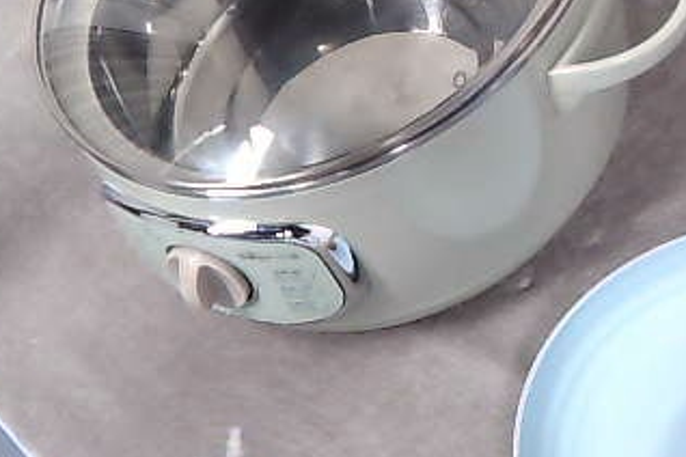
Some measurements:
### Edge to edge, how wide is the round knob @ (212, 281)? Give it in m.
~0.040 m.

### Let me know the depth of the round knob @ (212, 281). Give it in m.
~0.418 m.

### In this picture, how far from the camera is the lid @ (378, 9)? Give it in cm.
~52.4 cm.

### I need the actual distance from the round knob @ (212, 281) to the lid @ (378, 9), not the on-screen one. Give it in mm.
~202 mm.

